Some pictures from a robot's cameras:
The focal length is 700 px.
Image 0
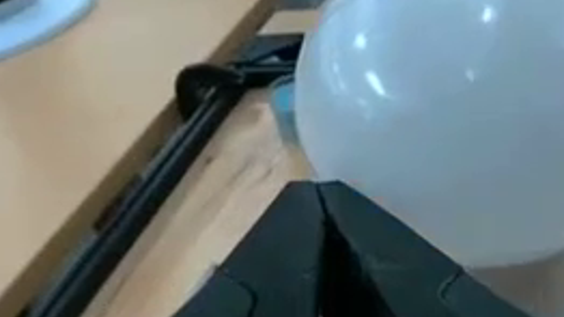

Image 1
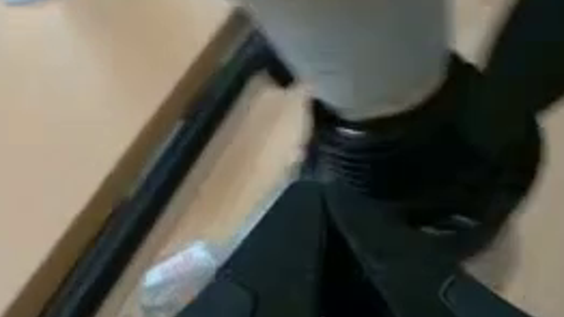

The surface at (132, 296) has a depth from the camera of 46.4 cm.
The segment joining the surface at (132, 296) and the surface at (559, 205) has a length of 26.7 cm.
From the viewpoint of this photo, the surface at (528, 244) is 36.8 cm away.
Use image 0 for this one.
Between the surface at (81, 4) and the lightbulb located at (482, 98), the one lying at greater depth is the surface at (81, 4).
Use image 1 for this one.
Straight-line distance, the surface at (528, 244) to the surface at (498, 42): 27.4 cm.
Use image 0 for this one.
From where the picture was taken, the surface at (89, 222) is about 61.3 cm away.
